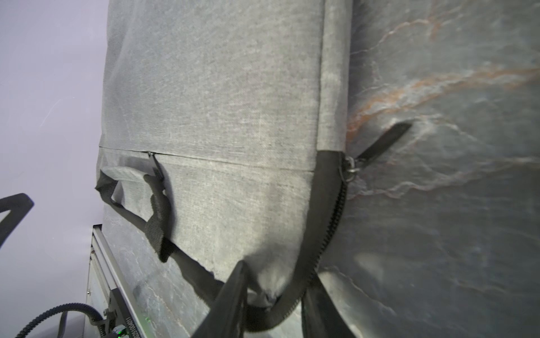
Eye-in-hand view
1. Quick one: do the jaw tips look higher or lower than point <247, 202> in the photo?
Lower
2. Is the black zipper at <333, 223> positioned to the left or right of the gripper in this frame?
Right
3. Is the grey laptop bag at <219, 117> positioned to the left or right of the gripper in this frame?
Left
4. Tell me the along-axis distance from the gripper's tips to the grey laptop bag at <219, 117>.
41 mm
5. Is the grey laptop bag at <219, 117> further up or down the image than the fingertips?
Up
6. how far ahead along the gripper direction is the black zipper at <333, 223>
10 mm
